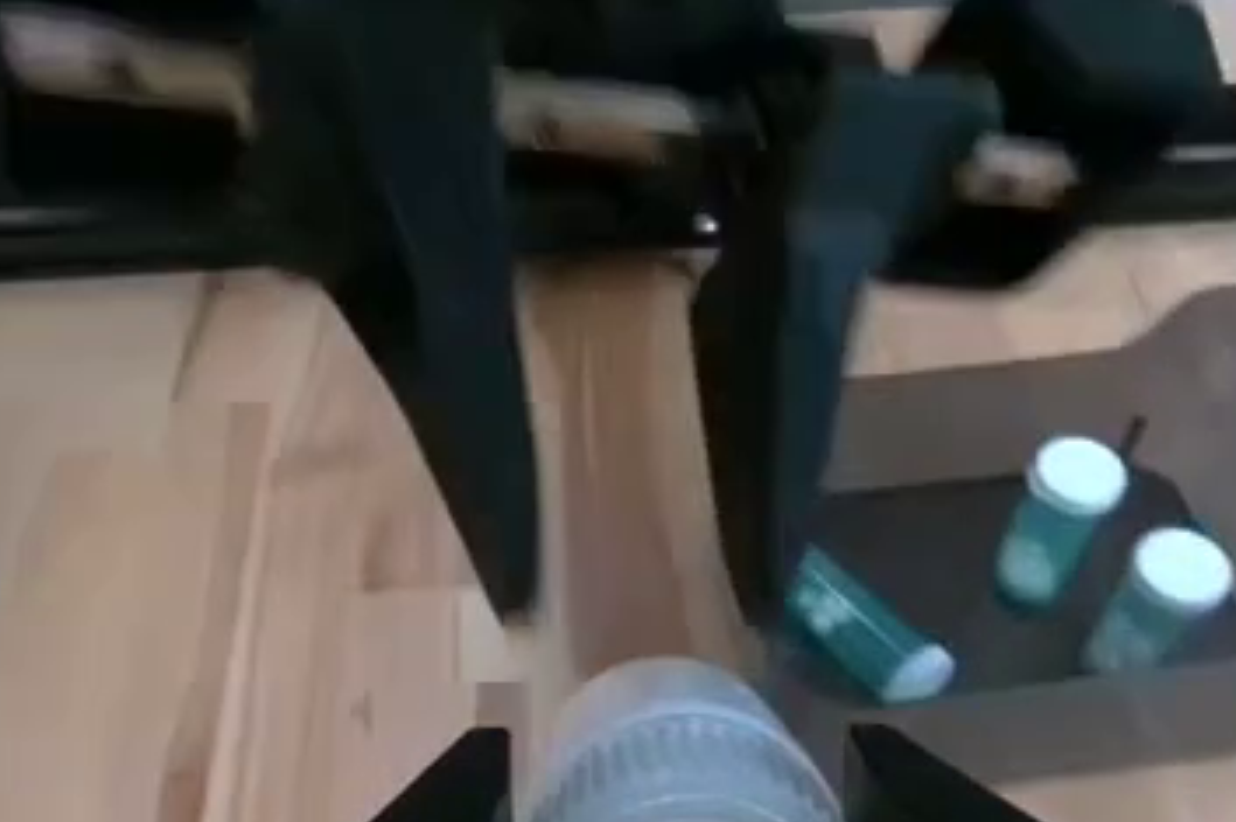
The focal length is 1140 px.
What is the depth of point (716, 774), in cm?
8.8
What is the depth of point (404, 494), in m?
0.432
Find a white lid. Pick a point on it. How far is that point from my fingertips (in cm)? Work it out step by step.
Where the fingertips would meet: at (697, 776), depth ≈ 10.9 cm
White lid: at (1076, 473), depth ≈ 34.8 cm
Ahead = object depth - fingertip depth = 34.8 - 10.9 = 23.9 cm
Right of the fingertips ≈ 14.0 cm
Down from the fingertips ≈ -5.2 cm
Distance = √(ahead² + right² + down²) = √(23.9² + 14.0² + (-5.2)²) = 28.2 cm
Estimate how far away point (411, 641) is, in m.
0.396
